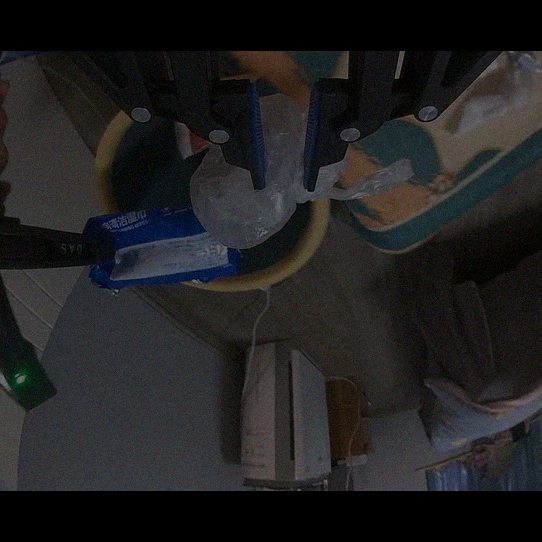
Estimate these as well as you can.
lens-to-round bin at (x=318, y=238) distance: 10.3 inches.
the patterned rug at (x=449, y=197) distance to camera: 9.7 inches.
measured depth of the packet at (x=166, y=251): 8.1 inches.
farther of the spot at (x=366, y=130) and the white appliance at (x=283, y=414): The white appliance at (x=283, y=414).
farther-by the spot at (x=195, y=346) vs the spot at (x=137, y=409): 12.4 inches.
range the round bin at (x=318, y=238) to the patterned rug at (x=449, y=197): 6.9 inches.
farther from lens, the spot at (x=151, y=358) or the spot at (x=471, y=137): The spot at (x=151, y=358).
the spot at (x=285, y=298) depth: 31.7 inches.
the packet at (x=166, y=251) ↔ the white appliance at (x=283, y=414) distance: 31.9 inches.
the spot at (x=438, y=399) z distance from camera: 26.9 inches.
